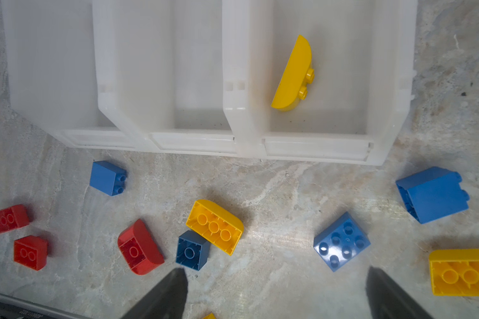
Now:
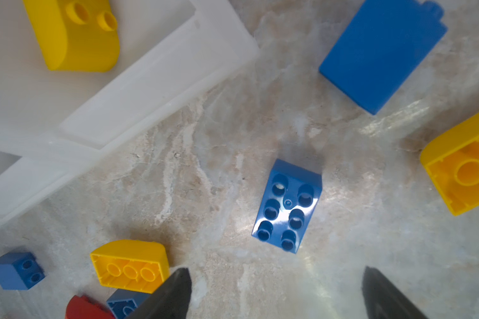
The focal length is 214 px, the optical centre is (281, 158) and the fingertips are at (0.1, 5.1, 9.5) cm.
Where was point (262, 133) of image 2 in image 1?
[347, 193]
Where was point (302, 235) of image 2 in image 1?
[343, 264]
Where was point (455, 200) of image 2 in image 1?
[437, 287]
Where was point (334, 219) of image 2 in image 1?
[360, 264]
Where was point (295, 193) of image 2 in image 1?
[353, 237]
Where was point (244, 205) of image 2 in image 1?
[310, 226]
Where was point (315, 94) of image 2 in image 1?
[387, 191]
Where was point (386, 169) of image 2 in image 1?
[404, 252]
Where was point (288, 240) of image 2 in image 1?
[334, 262]
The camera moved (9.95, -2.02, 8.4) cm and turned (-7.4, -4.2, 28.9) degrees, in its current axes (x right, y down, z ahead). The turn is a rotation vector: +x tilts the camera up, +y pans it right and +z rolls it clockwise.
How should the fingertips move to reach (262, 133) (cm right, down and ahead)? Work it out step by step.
Same point in image 1: (347, 193)
Lens distortion: small
Corrected for the turn = (347, 193) rotated by (7.4, 4.2, -28.9) degrees = (366, 126)
Shift in x = 366 - 262 = 104 px
Pixels from centre = 366 - 281 = 85 px
Depth = (focal length · move right - pixels from centre · move ahead) / shift = (214 · 9.95 - 85 · 8.4) / 104 = (2129.3 - 714) / 104 = 1415.3 / 104 = 13.6 cm
Right of the camera = (x - centre x) · depth / focal length = (262 - 281) · 13.6 / 214 = -1.2 cm
Down from the camera = (y - centre y) · depth / focal length = (133 - 158) · 13.6 / 214 = -1.6 cm
Offset = (right, down, depth) - fingertips = (-1.2, -1.6, 13.6) - (0.1, 5.1, 9.5) = (-1.3, -6.7, 4.1) cm
Between the fingers? no
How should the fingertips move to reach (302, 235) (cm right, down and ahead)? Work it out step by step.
Same point in image 1: (343, 264)
Lens distortion: small
Corrected for the turn = (343, 264) rotated by (7.4, 4.2, -28.9) degrees = (393, 190)
Shift in x = 393 - 302 = 91 px
Pixels from centre = 393 - 281 = 112 px
Depth = (focal length · move right - pixels from centre · move ahead) / shift = (214 · 9.95 - 112 · 8.4) / 91 = (2129.3 - 940.8) / 91 = 1188.5 / 91 = 13.1 cm
Right of the camera ≈ 1.3 cm
Down from the camera ≈ 4.4 cm
Offset = (right, down, depth) - fingertips = (1.3, 4.4, 13.1) - (0.1, 5.1, 9.5) = (1.2, -0.7, 3.6) cm
Between the fingers? no
